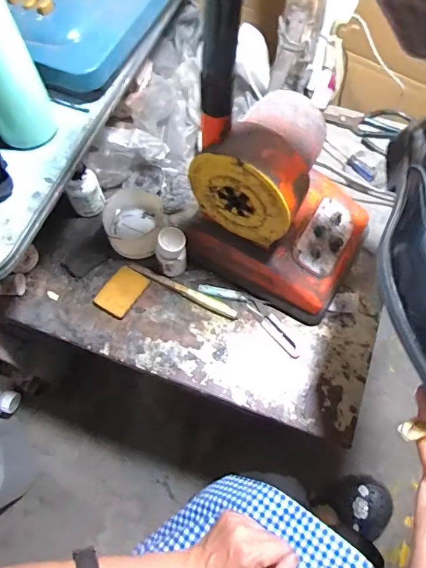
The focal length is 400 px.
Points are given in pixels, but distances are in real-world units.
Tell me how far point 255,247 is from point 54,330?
31.1cm

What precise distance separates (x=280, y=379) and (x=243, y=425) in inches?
16.43

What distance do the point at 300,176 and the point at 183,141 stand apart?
28.1 cm

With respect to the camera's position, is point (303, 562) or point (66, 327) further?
point (66, 327)

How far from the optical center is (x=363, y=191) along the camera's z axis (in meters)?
0.668

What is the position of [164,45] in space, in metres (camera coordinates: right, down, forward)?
(-0.080, -0.396, 0.670)

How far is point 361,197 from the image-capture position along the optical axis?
672mm

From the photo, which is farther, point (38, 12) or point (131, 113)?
point (131, 113)

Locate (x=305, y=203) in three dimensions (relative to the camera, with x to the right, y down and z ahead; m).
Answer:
(0.127, -0.110, 0.552)

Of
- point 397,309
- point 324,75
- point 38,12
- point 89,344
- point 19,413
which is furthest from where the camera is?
point 19,413

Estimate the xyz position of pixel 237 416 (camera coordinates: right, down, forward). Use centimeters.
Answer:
(5.8, 30.5, 93.3)

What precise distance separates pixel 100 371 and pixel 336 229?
0.641m

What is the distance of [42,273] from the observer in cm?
60.6

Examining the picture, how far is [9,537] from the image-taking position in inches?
31.14

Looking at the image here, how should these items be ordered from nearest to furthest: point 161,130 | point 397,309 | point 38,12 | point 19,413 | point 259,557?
point 397,309
point 259,557
point 38,12
point 161,130
point 19,413

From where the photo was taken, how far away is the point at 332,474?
78.3 centimetres

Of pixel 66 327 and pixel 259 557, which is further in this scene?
pixel 66 327

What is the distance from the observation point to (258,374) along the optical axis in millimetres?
554

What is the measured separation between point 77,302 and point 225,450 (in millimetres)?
532

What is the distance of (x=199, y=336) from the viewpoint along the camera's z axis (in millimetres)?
574

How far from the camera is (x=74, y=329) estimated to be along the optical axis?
572 mm

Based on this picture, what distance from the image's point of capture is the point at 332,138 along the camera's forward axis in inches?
27.94

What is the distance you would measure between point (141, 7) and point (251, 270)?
1.176 feet
